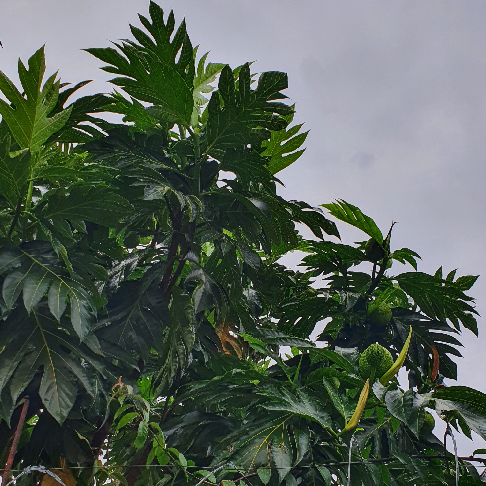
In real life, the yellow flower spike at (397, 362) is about 0.23 m long.
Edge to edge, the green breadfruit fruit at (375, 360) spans 0.14 m.
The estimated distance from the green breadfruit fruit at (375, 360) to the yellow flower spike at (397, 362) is 0.22 m.
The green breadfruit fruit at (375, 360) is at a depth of 2.91 m.
